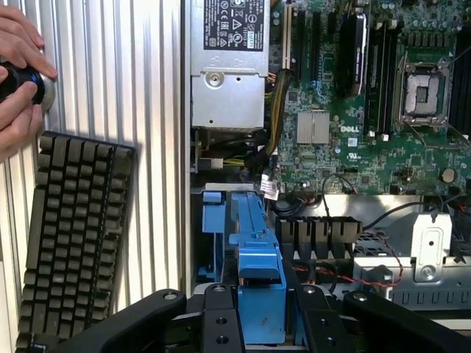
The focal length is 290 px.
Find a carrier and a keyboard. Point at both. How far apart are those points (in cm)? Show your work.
Carrier: at (261, 272), depth ≈ 11.8 cm
Keyboard: at (73, 243), depth ≈ 39.9 cm
Offset across the image ≈ 24.0 cm
Depth offset = 39.9 − 11.8 = 28.1 cm
Straight-line distance = √(offset across the image² + depth offset²) = √(24.0² + 28.1²) = 37.0 cm
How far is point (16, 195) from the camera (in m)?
0.420
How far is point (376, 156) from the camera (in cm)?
41.4
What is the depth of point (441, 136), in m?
0.414
